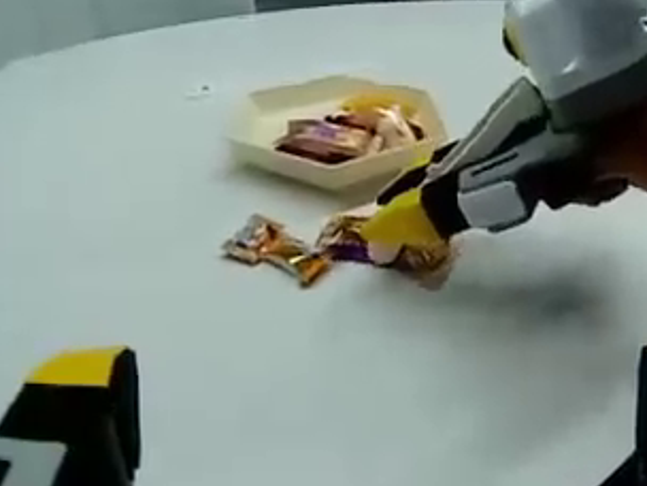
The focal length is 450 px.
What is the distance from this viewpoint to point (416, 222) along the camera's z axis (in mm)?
240

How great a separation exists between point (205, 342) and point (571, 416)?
0.20 metres

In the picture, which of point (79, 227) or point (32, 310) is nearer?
point (32, 310)

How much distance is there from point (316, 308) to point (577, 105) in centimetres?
18.0

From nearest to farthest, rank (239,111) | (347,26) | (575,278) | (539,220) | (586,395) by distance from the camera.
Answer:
1. (586,395)
2. (575,278)
3. (539,220)
4. (239,111)
5. (347,26)

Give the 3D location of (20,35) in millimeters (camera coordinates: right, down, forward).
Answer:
(-1795, -1044, 1945)

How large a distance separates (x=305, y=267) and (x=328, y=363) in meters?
0.07

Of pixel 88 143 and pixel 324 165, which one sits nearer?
pixel 324 165

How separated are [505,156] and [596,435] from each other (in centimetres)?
15.1

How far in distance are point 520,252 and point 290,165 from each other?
185 mm

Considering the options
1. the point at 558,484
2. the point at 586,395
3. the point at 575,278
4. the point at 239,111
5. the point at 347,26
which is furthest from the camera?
the point at 347,26

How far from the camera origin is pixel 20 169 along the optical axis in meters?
0.42

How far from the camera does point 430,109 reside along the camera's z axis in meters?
0.43

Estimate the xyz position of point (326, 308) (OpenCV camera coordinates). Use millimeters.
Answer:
(1, 38, 264)

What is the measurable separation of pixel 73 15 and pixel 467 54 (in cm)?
239.0

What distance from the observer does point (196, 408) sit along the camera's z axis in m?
0.21

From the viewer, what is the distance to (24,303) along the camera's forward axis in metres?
0.27

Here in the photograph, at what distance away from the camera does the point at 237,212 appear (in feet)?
1.14

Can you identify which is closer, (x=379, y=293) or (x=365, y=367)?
(x=365, y=367)

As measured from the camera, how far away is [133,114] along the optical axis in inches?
20.98

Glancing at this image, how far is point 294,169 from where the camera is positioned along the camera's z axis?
13.81 inches

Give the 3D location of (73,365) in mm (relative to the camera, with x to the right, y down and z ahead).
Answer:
(-59, 31, 92)

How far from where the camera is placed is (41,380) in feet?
0.28
